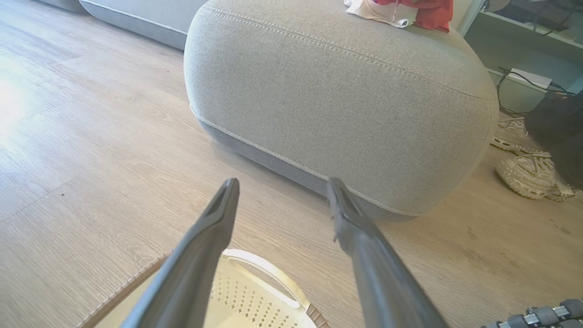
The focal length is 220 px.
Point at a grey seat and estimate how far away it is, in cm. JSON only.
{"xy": [342, 91], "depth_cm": 33.4}
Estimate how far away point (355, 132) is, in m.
0.35
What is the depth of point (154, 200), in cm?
46.9
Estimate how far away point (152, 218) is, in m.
0.44
